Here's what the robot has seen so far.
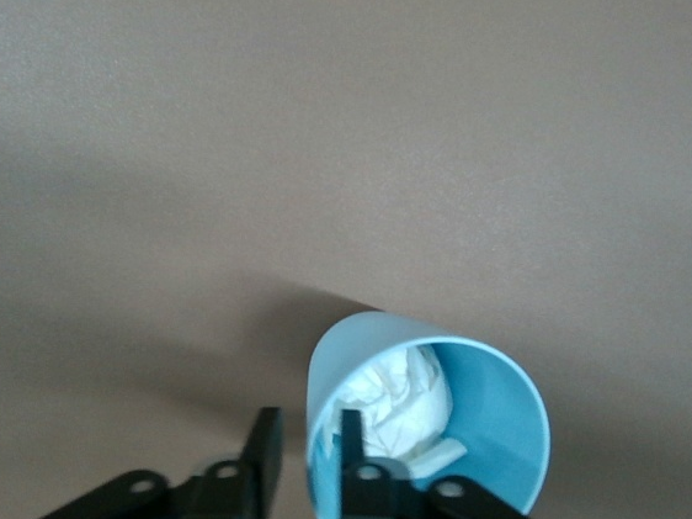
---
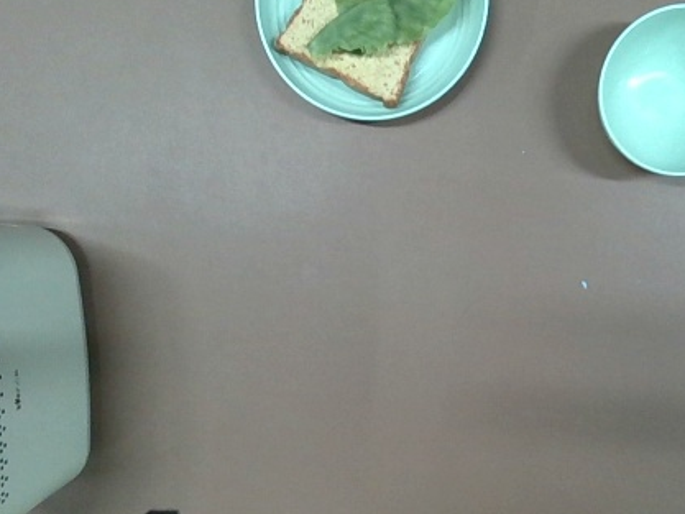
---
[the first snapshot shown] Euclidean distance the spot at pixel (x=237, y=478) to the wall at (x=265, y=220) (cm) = 11.2
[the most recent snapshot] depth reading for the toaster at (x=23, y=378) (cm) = 52.2
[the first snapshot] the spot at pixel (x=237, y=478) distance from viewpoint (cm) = 11.4
